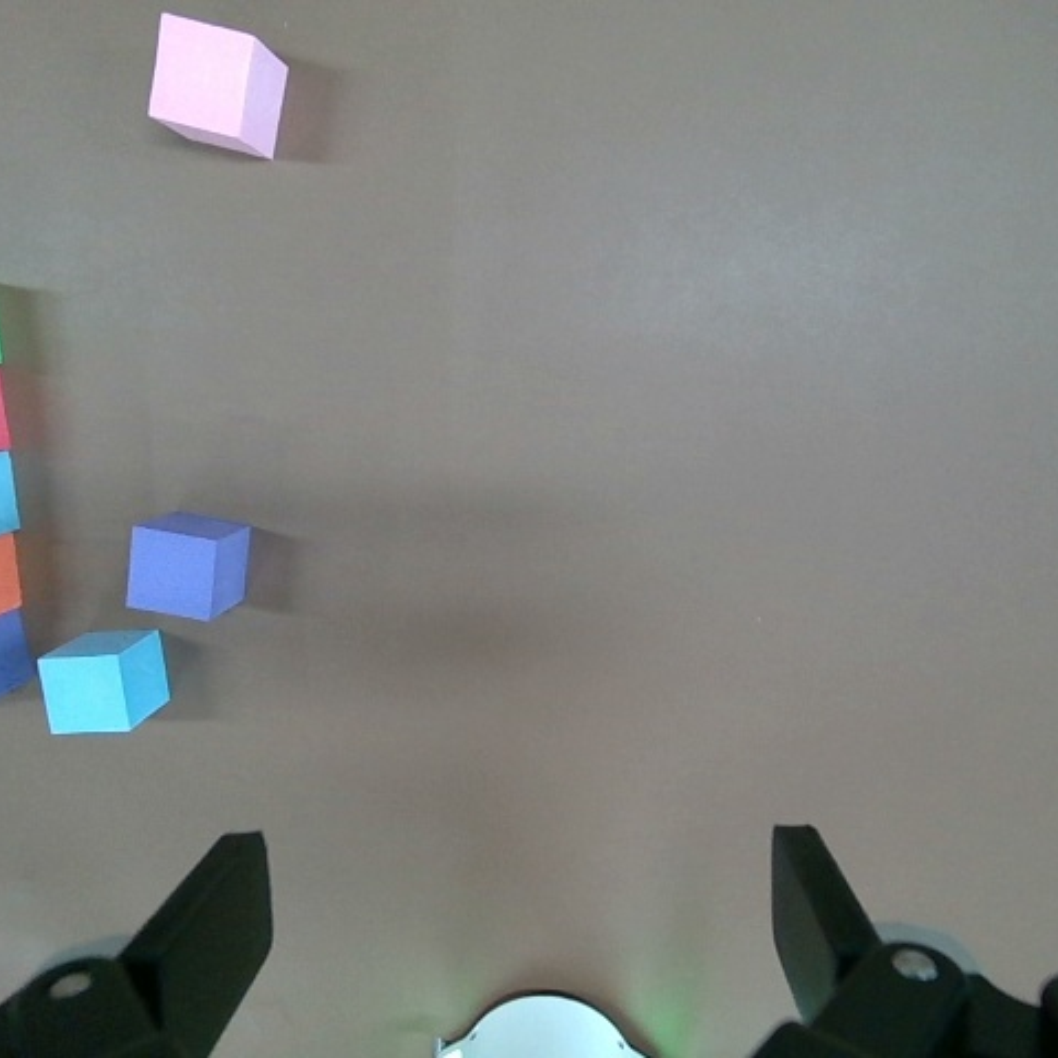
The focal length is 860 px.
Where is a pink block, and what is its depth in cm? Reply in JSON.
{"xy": [217, 82], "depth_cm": 53.1}
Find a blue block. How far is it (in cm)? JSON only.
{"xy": [104, 682], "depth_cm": 61.1}
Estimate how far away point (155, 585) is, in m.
0.596
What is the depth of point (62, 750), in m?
0.690
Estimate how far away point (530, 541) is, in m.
0.643
